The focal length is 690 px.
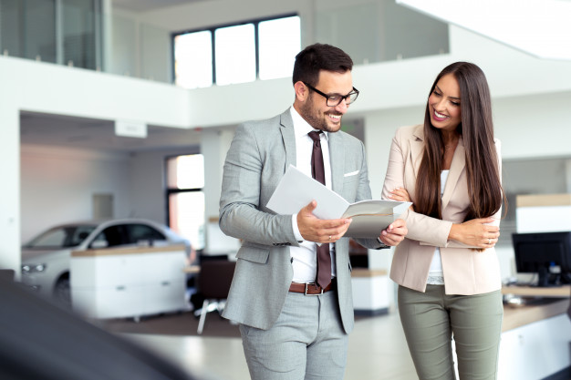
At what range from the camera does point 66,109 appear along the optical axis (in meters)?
10.1

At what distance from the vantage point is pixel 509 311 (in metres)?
4.64

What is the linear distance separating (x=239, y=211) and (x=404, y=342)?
579 cm

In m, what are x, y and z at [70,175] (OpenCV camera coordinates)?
(-5.11, -0.35, 16.52)

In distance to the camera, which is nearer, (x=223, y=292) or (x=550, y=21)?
(x=550, y=21)

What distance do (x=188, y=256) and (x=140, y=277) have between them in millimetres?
1804

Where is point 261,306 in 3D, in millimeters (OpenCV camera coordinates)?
(-70, 339, 2014)

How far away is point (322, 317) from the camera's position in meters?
2.05

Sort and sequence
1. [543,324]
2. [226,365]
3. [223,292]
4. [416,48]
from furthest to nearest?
[416,48], [223,292], [226,365], [543,324]

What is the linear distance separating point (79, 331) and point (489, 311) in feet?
6.22

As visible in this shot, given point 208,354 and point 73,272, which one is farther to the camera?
point 73,272

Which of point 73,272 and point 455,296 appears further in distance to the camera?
point 73,272

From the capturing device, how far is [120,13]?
51.8ft

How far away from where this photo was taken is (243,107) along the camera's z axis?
11680mm

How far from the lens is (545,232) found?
5246 mm

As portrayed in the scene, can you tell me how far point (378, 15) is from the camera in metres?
10.6

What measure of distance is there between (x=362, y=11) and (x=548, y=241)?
6349mm

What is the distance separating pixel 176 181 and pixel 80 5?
5.89 meters

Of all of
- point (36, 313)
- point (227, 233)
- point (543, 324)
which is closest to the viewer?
point (36, 313)

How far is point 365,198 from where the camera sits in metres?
2.29

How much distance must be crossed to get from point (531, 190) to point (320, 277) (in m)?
8.81

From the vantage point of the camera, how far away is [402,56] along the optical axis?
1029 cm

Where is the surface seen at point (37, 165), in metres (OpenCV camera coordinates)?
(-5.65, -0.56, 15.83)
